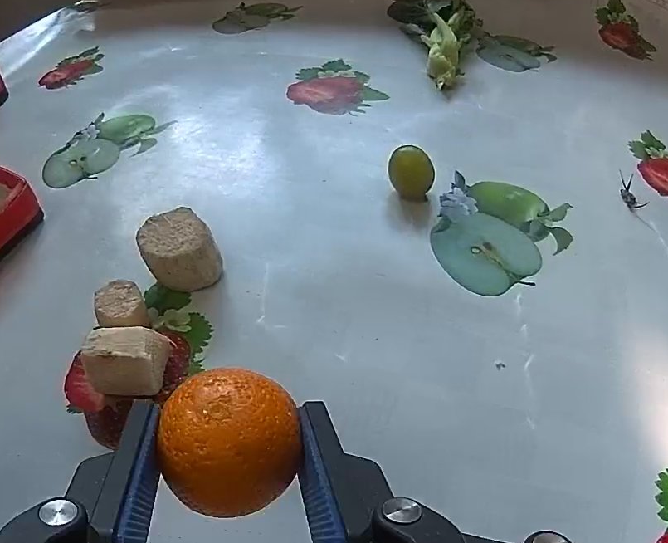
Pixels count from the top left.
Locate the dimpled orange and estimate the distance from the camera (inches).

x=229, y=443, 3.9 inches

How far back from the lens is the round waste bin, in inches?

I can't tell, because I don't see any round waste bin.

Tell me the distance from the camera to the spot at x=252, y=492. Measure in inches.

3.9 inches

